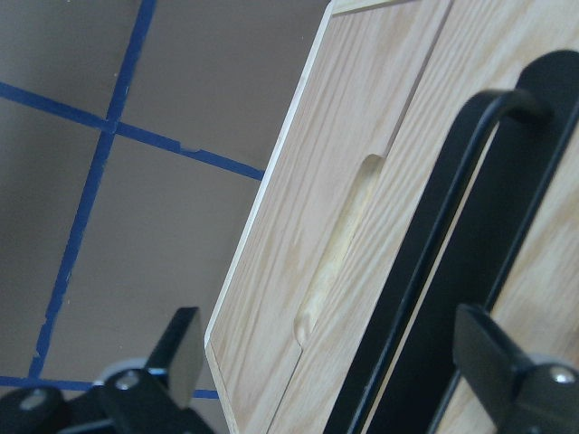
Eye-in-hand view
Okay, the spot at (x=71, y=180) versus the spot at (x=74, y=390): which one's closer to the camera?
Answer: spot at (x=71, y=180)
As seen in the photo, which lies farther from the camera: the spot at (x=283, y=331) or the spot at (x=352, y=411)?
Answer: spot at (x=283, y=331)
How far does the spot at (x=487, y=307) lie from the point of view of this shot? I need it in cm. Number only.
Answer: 14.5
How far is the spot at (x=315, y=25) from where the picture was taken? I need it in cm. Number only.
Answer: 35.5
